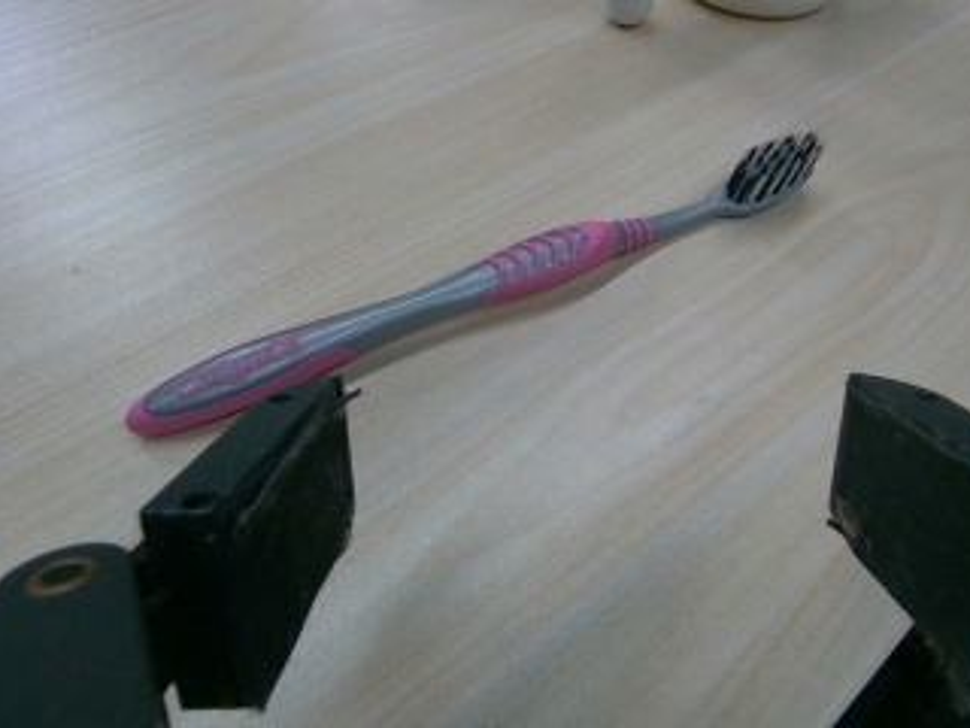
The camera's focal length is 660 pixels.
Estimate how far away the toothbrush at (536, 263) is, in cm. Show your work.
Actual size ≈ 19.1 cm
Edges: (129, 421), (819, 155)
Size in the image = sqrt((819 - 129)^2 + (421 - 155)^2) = 739 px
Depth = focal length * actual size / size in the image = 660 * 19.1 / 739 = 17.1 cm
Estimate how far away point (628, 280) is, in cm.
17.2
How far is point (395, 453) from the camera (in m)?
0.140
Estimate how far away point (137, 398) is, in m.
0.144
